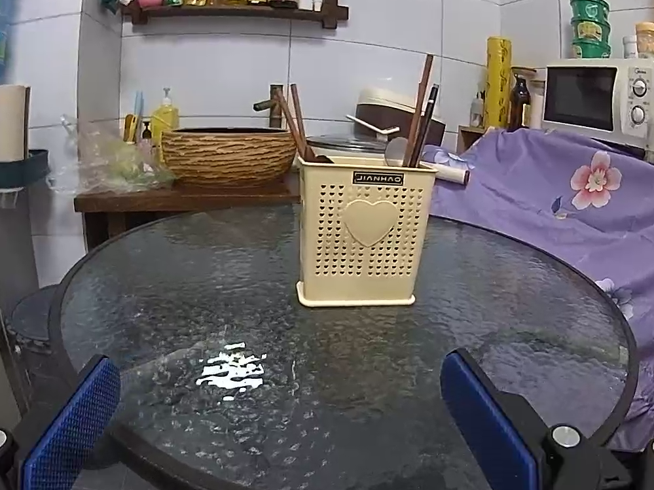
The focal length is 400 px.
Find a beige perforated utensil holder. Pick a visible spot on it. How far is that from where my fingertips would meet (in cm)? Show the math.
Where the fingertips would meet: at (280, 343), depth ≈ 13.1 cm
Beige perforated utensil holder: at (364, 210), depth ≈ 40.1 cm
Ahead = object depth − fingertip depth = 40.1 − 13.1 = 27.0 cm
Right of the fingertips ≈ 8.5 cm
Down from the fingertips ≈ -6.3 cm
Straight-line distance = √(ahead² + right² + down²) = √(27.0² + 8.5² + (-6.3)²) = 29.0 cm
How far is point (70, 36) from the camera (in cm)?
83.7
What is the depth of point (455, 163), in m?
0.989
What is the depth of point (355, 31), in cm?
130.5
